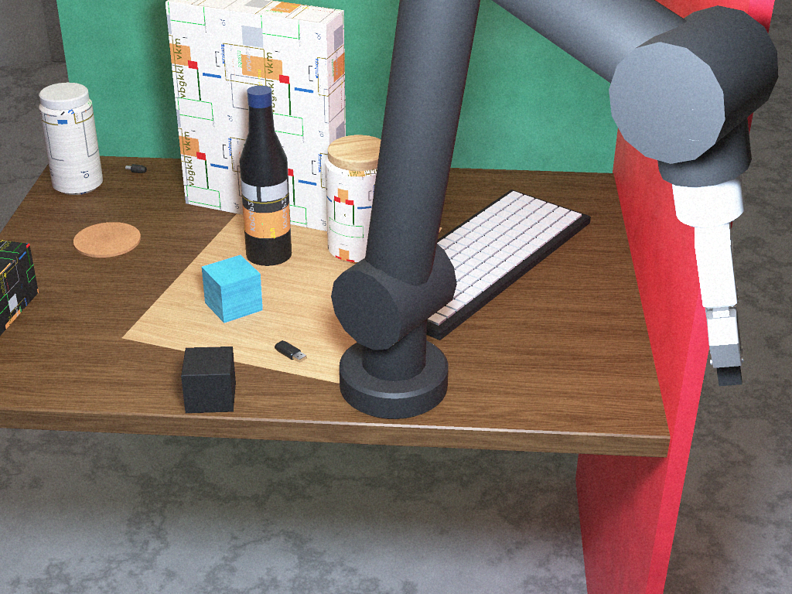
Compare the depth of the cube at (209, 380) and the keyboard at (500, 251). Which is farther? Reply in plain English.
The keyboard, I'd say.

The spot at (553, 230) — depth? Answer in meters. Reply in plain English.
Close to 1.57 metres.

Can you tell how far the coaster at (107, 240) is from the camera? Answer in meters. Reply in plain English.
It's about 1.56 metres away.

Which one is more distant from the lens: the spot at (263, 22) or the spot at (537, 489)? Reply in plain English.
The spot at (537, 489), by depth.

